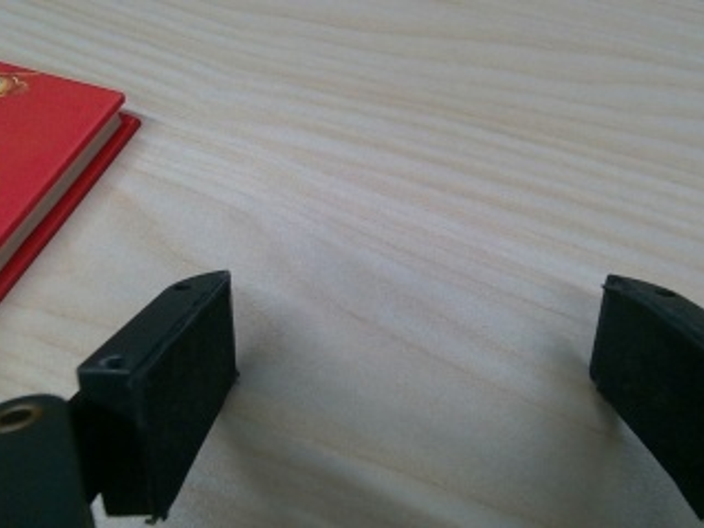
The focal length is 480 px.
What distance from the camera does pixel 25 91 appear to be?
0.13 m

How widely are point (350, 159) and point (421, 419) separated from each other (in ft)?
0.23

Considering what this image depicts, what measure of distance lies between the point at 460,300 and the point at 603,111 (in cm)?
7.9

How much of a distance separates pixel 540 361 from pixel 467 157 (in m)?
0.06

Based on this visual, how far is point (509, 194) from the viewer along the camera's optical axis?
125 mm

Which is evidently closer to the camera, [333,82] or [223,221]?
[223,221]

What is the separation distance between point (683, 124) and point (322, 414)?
0.13m

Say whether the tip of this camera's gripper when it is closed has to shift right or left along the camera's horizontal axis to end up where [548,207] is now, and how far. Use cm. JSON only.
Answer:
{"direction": "right", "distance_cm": 3.9}

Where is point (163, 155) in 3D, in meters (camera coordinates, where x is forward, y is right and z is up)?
(0.135, -0.052, 0.030)

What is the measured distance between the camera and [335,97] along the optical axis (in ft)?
0.47

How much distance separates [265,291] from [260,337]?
11mm

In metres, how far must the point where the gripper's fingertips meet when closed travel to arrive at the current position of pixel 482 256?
0.02

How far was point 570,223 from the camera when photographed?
0.395 ft

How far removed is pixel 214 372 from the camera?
0.08 meters

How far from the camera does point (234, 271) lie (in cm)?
11.6

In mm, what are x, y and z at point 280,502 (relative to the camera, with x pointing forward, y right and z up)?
(91, -14, -45)

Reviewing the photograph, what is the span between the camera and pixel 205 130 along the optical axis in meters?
0.14

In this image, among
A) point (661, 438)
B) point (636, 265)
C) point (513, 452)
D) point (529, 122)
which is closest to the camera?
point (661, 438)

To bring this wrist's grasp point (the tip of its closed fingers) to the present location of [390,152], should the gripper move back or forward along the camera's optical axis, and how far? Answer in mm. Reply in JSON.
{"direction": "forward", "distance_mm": 21}

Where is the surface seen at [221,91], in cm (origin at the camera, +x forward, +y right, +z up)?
(14.7, -4.0, 5.3)

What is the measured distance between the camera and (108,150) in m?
0.13

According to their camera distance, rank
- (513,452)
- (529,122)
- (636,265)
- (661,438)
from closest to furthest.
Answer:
(661,438) → (513,452) → (636,265) → (529,122)

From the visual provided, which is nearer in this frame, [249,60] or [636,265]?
[636,265]

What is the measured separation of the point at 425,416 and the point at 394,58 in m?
0.11

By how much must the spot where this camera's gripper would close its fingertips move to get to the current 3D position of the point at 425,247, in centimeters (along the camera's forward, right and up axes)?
(0.6, 0.6, 1.1)

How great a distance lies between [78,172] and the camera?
0.13 m

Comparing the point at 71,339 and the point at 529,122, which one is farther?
the point at 529,122
